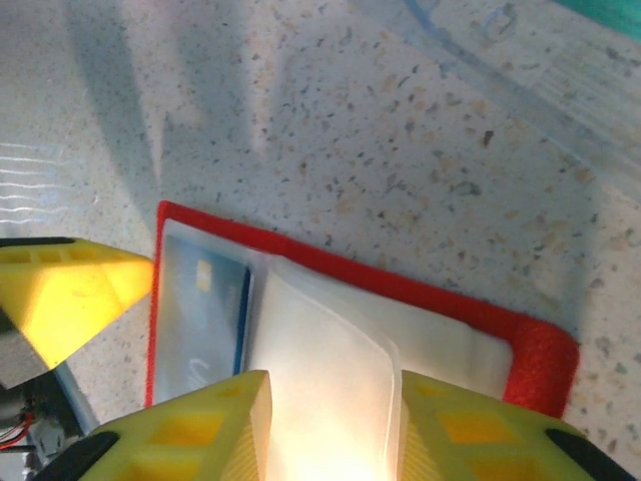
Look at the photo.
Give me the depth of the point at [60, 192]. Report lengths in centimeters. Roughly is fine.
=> About 28cm.
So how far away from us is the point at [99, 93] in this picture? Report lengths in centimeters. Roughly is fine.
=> About 23cm.
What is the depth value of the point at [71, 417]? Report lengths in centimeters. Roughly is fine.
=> About 29cm.
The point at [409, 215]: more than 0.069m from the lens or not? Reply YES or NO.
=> YES.
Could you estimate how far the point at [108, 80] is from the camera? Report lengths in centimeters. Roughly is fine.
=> About 22cm.
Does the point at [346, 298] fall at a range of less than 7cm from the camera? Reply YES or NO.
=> NO.
